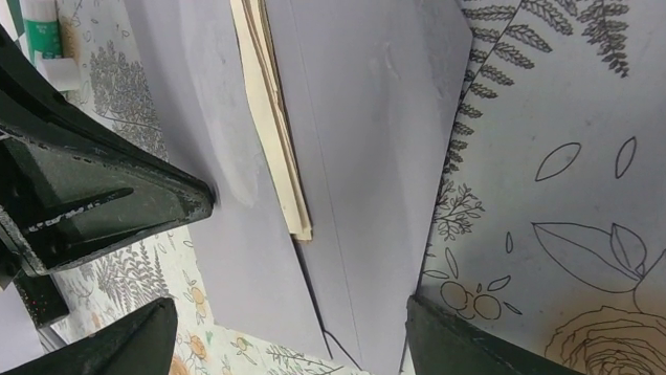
Prompt: How far left or right should I steer the arm to line up with the green-and-white glue stick (meters)? Digits only. Use signs: + is right.
Response: -0.160

Prompt: At what distance from the camera does the green-and-white glue stick appear (meters)? Digits only.
Response: 0.285

